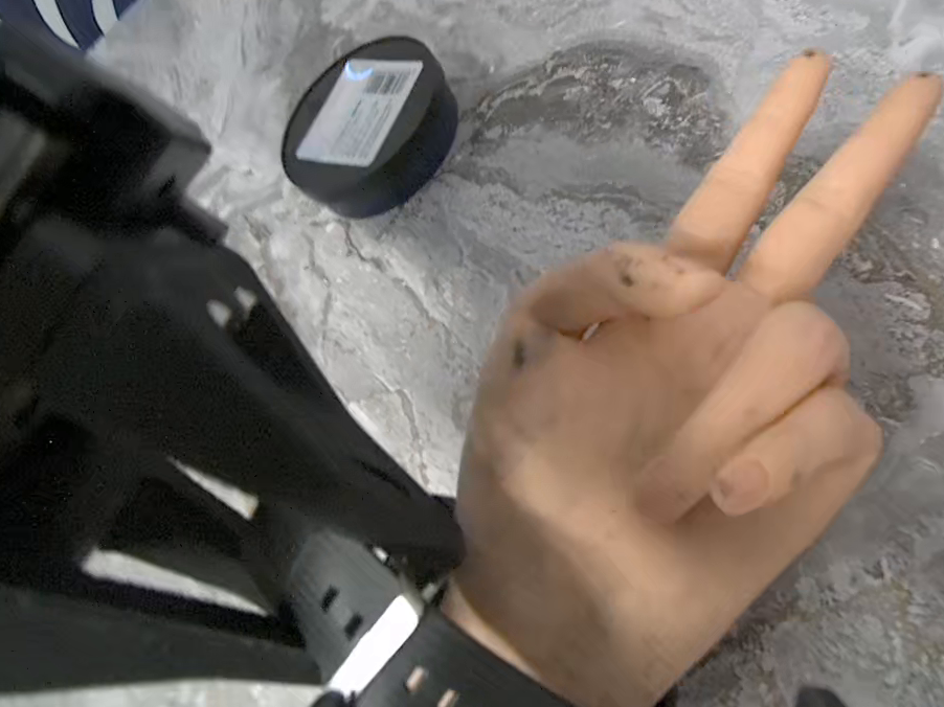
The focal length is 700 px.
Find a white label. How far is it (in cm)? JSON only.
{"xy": [367, 96], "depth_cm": 31.0}
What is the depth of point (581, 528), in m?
0.151
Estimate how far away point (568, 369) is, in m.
0.165
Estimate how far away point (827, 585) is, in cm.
18.1
